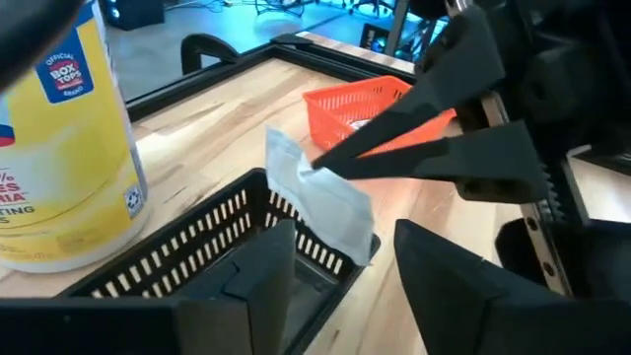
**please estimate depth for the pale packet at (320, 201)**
Roughly 13.4 centimetres.

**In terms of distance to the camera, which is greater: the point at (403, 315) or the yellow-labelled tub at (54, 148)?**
The point at (403, 315).

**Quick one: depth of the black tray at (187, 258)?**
Roughly 22.2 centimetres.

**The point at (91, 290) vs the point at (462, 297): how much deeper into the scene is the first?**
Roughly 10.5 centimetres.

